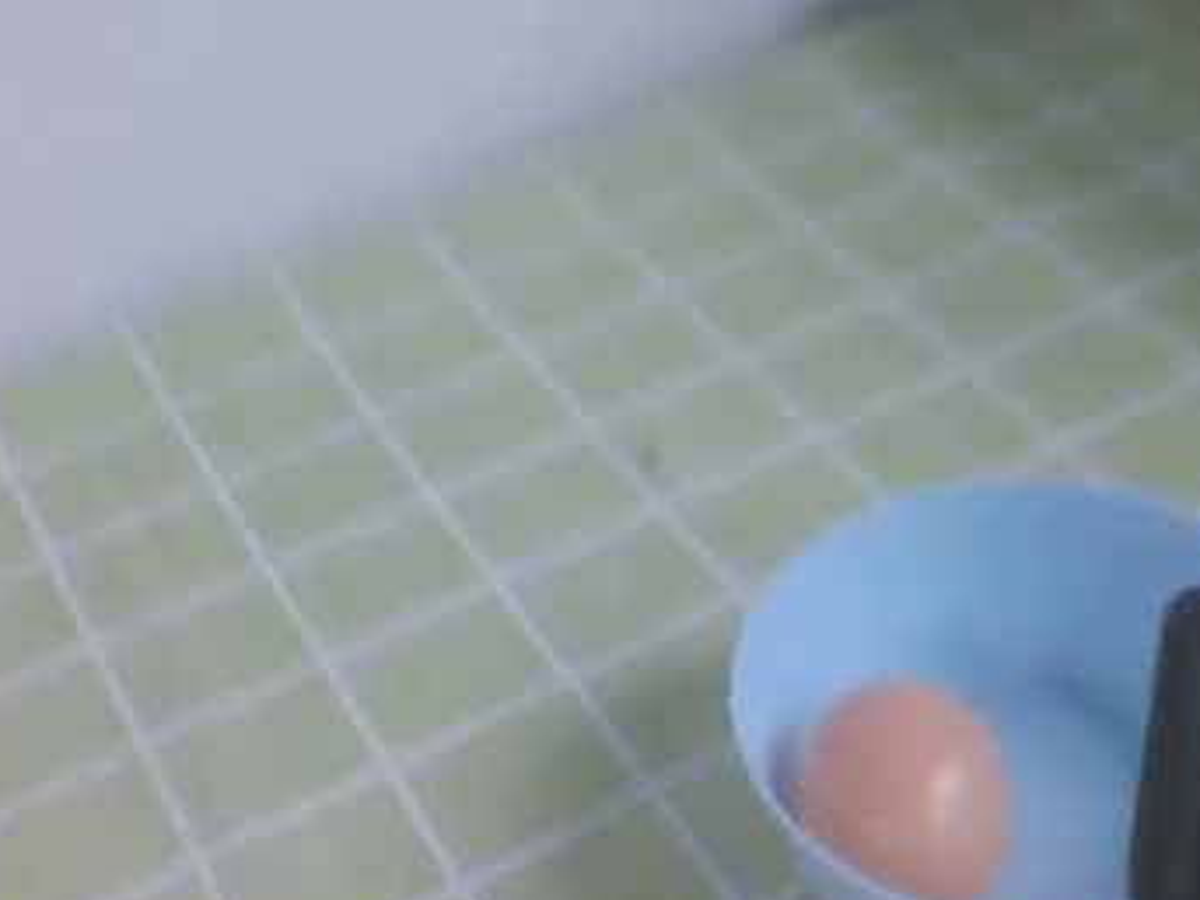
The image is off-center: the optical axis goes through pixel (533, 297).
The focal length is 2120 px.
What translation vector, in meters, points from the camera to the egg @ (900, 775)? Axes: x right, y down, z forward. (0.074, 0.095, 0.426)
